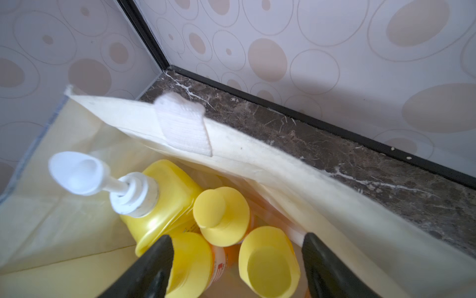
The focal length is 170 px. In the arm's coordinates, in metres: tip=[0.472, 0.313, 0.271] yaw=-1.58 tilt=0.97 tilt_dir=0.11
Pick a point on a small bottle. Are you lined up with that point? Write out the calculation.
Small bottle: at (202, 261)
Going straight down, the gripper lands at: (261, 245)
Gap right in the picture ≈ -0.043 m
Gap up in the picture ≈ -0.012 m
Picture right, in the arm's axes = (cos(yaw), sin(yaw)) = (cos(-1.58), sin(-1.58)) = (-0.009, -1.000)
Picture up, in the arm's axes = (-sin(yaw), cos(yaw)) = (1.000, -0.009)
Move = gap right · picture right + gap up · picture up = -0.043 · (-0.009, -1.000) + (-0.012) · (1.000, -0.009) = (-0.012, 0.043) m
Goal = tip + move = (0.472, 0.313) + (-0.012, 0.043) = (0.460, 0.356) m
Distance to move = √((-0.012)² + 0.043²) = 0.045 m
Lined up (within 0.02 m)? 0.045 ≥ 0.02, so no
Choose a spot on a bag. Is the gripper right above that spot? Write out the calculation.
Bag: at (58, 227)
Going straight down, the gripper lands at: (261, 245)
Gap right in the picture ≈ -0.157 m
Gap up in the picture ≈ 0.011 m
Picture right, in the arm's axes = (cos(yaw), sin(yaw)) = (cos(-1.58), sin(-1.58)) = (-0.009, -1.000)
Picture up, in the arm's axes = (-sin(yaw), cos(yaw)) = (1.000, -0.009)
Move = gap right · picture right + gap up · picture up = -0.157 · (-0.009, -1.000) + 0.011 · (1.000, -0.009) = (0.012, 0.157) m
Goal = tip + move = (0.472, 0.313) + (0.012, 0.157) = (0.484, 0.470) m
Distance to move = √(0.012² + 0.157²) = 0.157 m
Lined up (within 0.02 m)? 0.157 ≥ 0.02, so no
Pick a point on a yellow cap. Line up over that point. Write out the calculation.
Yellow cap: at (222, 215)
Going straight down, the gripper lands at: (261, 245)
Gap right in the picture ≈ -0.016 m
Gap up in the picture ≈ 0.018 m
Picture right, in the arm's axes = (cos(yaw), sin(yaw)) = (cos(-1.58), sin(-1.58)) = (-0.009, -1.000)
Picture up, in the arm's axes = (-sin(yaw), cos(yaw)) = (1.000, -0.009)
Move = gap right · picture right + gap up · picture up = -0.016 · (-0.009, -1.000) + 0.018 · (1.000, -0.009) = (0.018, 0.016) m
Goal = tip + move = (0.472, 0.313) + (0.018, 0.016) = (0.490, 0.329) m
Distance to move = √(0.018² + 0.016²) = 0.024 m
Already lined up (within 0.02 m)? 0.024 ≥ 0.02, so no
